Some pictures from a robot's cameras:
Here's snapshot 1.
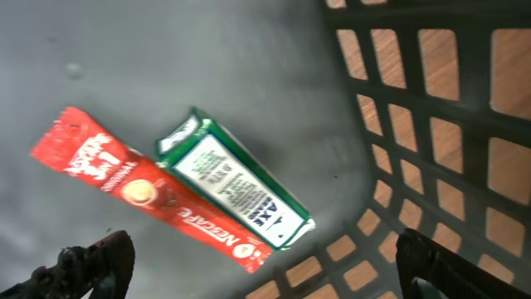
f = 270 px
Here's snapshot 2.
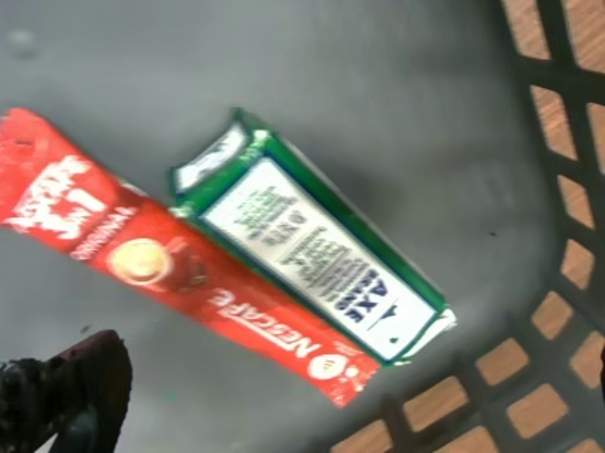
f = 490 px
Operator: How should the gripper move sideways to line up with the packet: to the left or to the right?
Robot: Left.
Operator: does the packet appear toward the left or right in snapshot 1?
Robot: Left.
